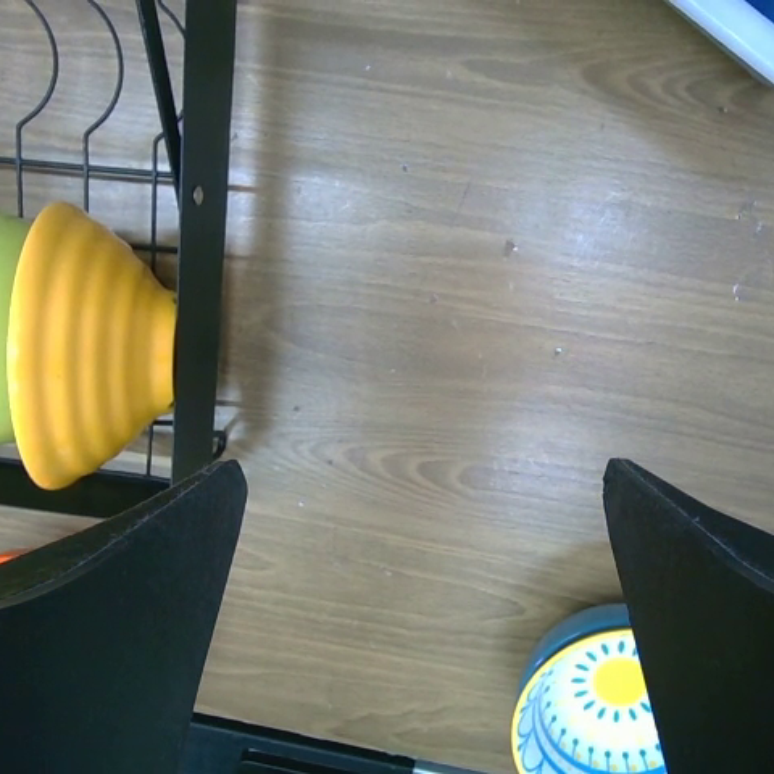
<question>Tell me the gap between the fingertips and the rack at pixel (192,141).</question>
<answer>About 20.3 centimetres</answer>
